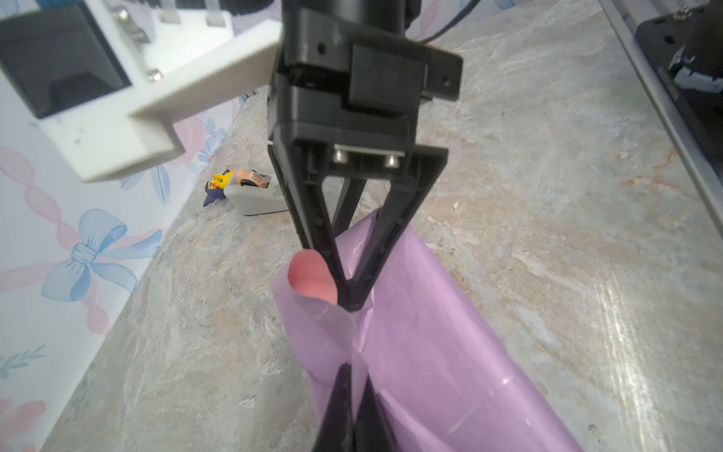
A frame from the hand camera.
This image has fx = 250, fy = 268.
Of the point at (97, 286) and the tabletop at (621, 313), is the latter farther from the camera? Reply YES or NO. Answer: NO
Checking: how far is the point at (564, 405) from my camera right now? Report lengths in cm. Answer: 17.4
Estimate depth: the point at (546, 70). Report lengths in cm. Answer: 32.9
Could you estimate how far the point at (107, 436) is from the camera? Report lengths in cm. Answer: 31.2
